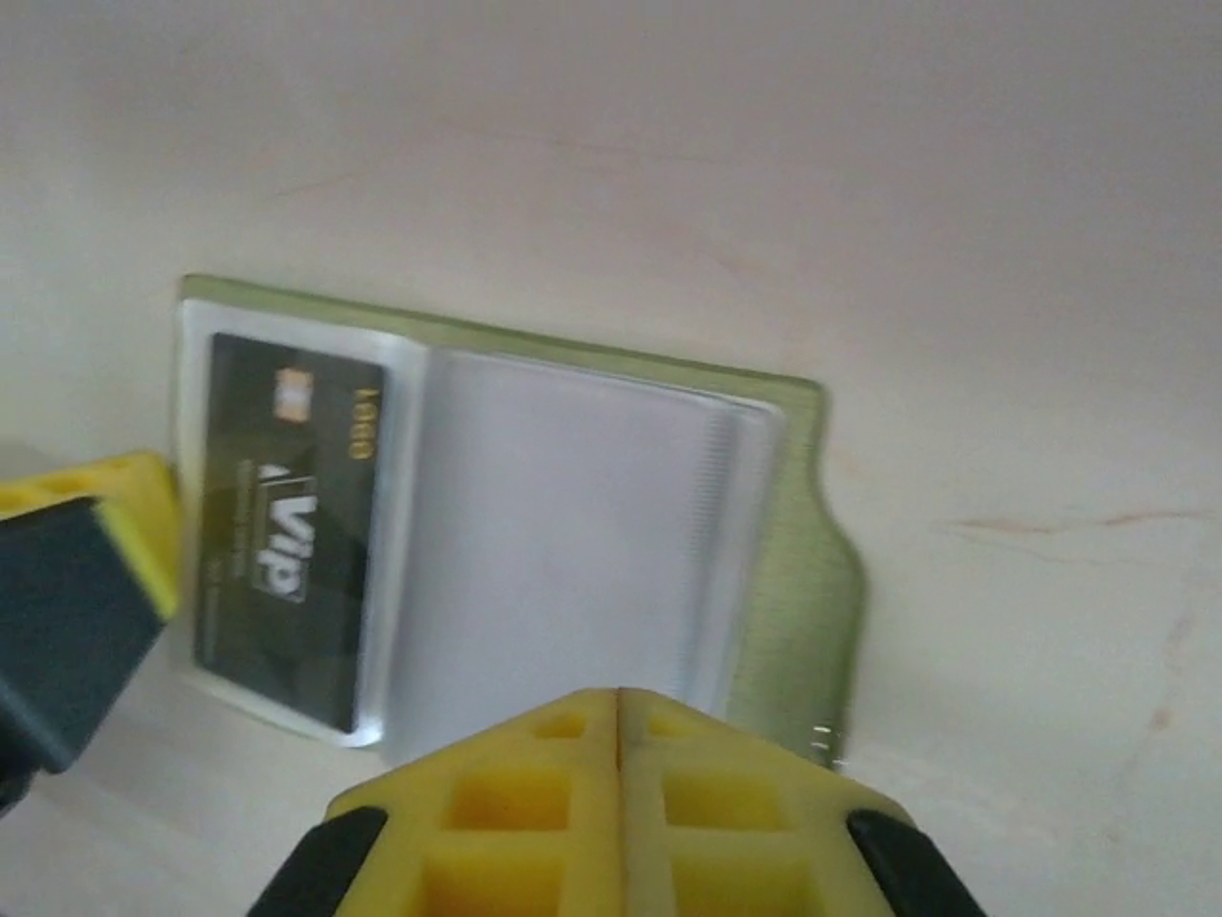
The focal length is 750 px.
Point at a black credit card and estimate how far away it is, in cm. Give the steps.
Location: (294, 415)
Edge pixels: (269, 697), (299, 351)
Apparent span = √((299 - 269)² + (697 - 351)²) = 347 px
True span ≈ 8.6 cm
Distance = focal length × true span / apparent span = 750 × 8.6 / 347 = 18.6 cm
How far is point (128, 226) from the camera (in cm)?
19.6
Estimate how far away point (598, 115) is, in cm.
14.8
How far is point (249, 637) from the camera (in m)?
0.18
